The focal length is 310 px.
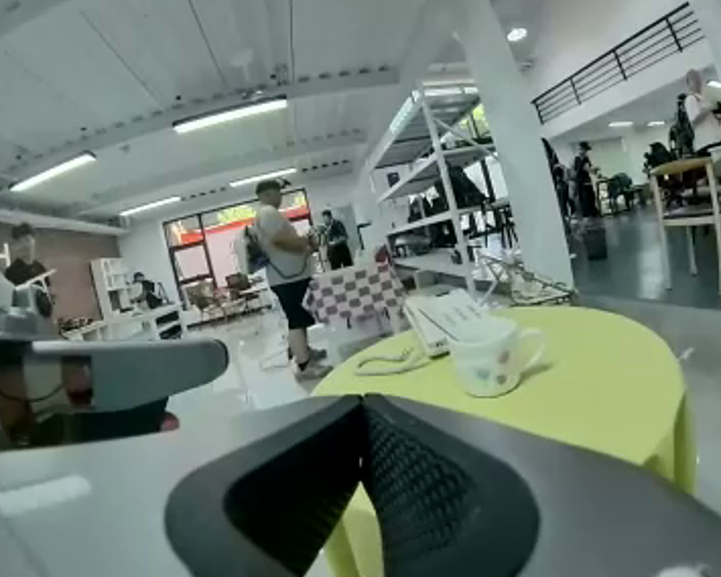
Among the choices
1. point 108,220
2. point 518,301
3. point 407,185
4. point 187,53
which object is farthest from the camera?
point 108,220

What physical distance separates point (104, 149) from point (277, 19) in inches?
96.83

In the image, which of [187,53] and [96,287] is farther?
[96,287]

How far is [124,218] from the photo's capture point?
4.662 m

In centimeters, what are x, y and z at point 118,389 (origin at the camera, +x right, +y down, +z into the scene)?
(-11.0, 5.0, 11.9)

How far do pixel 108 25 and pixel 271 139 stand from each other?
2.959 metres

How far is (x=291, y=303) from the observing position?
2.276 metres

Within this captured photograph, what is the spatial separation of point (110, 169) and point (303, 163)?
2.954 metres

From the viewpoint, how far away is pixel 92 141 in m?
2.538

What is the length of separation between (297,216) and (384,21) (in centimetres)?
333.2

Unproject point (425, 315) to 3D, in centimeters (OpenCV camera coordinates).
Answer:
(13.1, 5.7, 61.3)

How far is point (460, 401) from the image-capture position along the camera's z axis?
16.75 inches

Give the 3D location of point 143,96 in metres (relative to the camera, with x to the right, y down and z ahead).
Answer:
(-2.108, -1.762, 2.204)

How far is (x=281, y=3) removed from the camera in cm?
161.2

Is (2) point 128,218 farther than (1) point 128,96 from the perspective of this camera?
Yes

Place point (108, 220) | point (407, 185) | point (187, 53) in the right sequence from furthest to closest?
point (108, 220) > point (407, 185) > point (187, 53)

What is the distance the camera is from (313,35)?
2076 millimetres

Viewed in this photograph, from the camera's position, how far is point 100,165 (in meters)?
3.192

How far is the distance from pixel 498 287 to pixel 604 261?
122.8 centimetres

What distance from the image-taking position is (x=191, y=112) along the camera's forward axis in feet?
8.745

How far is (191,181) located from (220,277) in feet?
5.507

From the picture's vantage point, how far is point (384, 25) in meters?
2.117

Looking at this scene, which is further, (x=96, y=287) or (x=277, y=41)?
(x=96, y=287)
